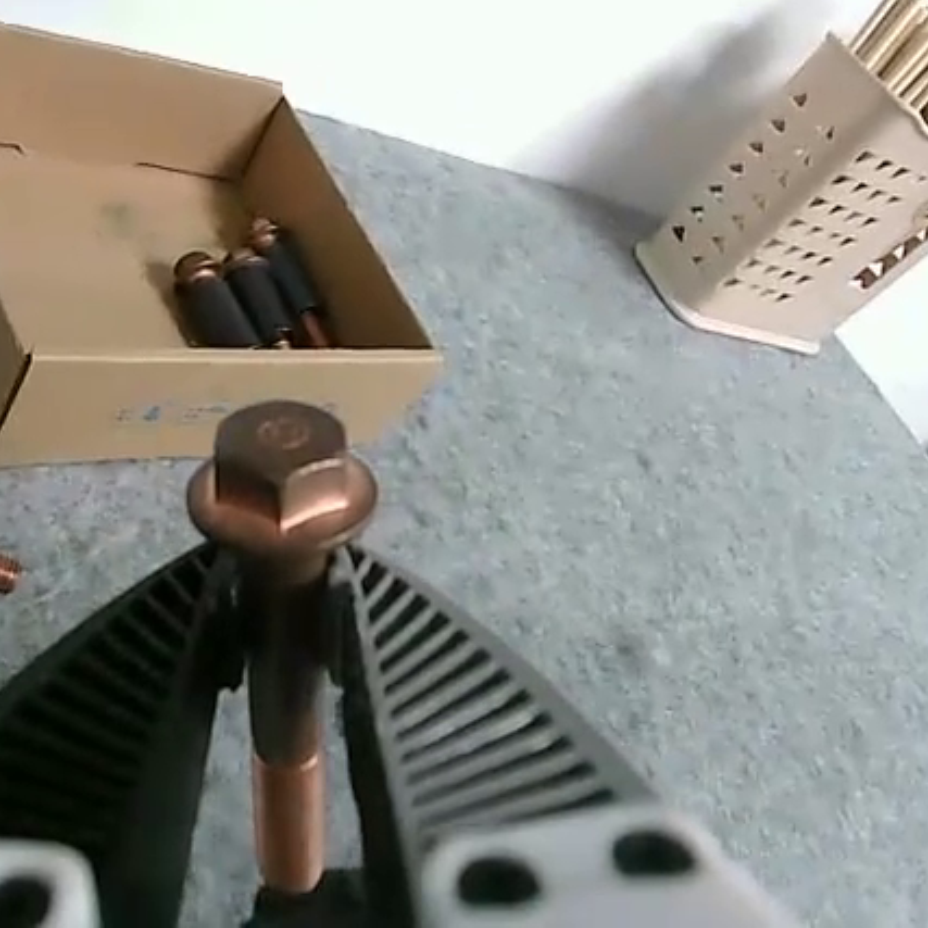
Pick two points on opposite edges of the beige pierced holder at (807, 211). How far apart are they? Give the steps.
Physical size ≈ 15.9 cm
Edge pixels: (718, 332), (918, 111)
Size in pixels = √((918 - 718)² + (332 - 111)²) = 298 px
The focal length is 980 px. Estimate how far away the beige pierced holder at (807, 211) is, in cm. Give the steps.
Distance from the camera = focal length × physical size / size in pixels = 980 × 15.9 / 298 = 52.3 cm
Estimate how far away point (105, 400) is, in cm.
27.7
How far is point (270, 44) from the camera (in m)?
0.490
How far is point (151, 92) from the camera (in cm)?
38.2
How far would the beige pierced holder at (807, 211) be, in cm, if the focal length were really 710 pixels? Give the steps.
Distance from the camera = focal length × physical size / size in pixels = 710 × 15.9 / 298 = 37.9 cm
